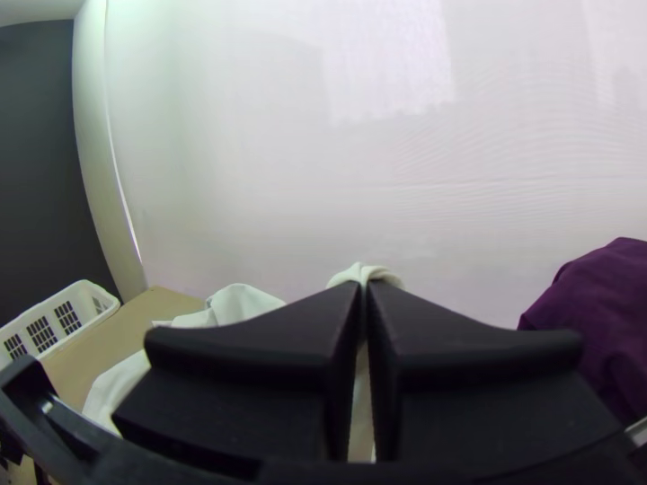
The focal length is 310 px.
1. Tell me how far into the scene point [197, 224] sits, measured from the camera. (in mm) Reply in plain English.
Looking through the camera, point [197, 224] is about 797 millimeters away.
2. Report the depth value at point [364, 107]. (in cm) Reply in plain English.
Point [364, 107] appears at a camera distance of 47.7 centimeters.
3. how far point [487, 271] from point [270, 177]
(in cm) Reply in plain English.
Point [487, 271] and point [270, 177] are 45.6 centimeters apart.
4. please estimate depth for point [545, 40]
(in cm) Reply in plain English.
Point [545, 40] has a depth from the camera of 29.3 centimeters.
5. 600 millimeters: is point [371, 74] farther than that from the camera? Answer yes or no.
No
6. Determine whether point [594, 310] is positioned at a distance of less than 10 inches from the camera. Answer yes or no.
Yes
